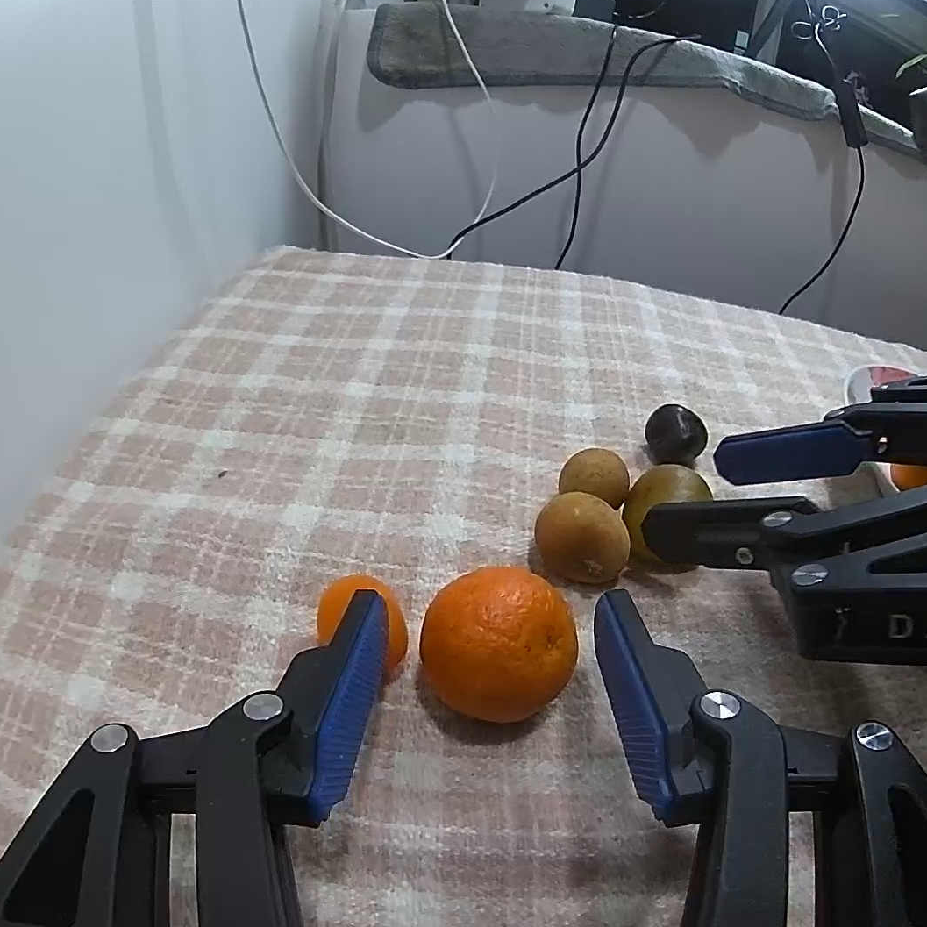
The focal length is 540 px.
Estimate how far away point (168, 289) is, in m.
0.250
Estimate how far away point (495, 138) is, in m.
0.420
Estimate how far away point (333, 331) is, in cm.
26.3
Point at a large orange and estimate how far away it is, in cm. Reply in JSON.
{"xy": [500, 651], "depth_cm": 11.2}
